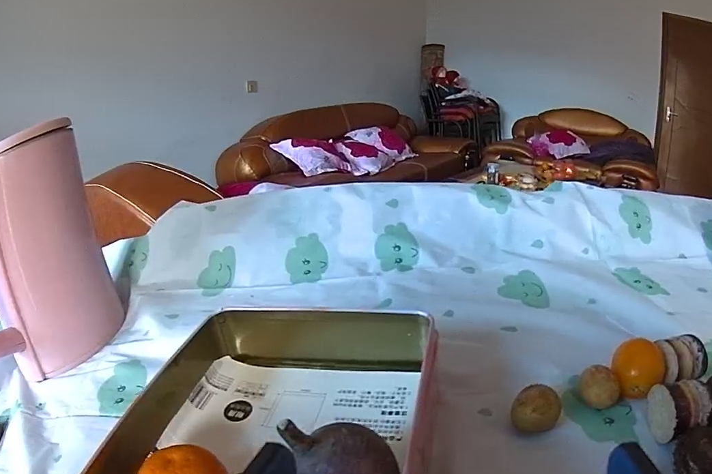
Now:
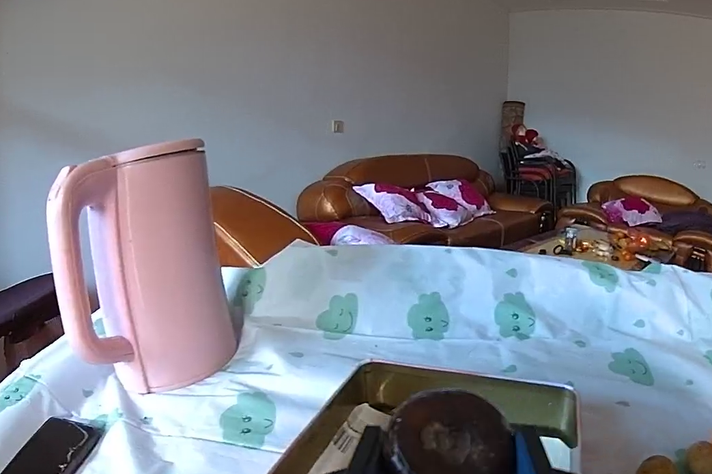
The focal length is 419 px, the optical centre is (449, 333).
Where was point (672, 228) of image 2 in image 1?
[600, 158]
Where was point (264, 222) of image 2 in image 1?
[175, 192]
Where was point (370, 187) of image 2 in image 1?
[287, 143]
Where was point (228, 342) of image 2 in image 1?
[115, 314]
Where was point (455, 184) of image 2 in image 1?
[375, 131]
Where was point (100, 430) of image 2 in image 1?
[4, 424]
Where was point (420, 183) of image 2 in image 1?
[338, 133]
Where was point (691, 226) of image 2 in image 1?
[620, 156]
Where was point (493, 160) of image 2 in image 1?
[414, 104]
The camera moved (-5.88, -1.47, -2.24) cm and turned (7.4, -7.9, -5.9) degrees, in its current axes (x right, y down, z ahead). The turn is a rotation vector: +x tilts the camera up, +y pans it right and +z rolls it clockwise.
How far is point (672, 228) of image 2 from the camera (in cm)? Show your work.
Match in image 1: (600, 158)
Lens distortion: too large to triangulate
Estimated depth: about 315.6 cm
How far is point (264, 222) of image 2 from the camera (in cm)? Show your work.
Match in image 1: (175, 192)
Lens distortion: too large to triangulate
Estimated depth: about 119.7 cm
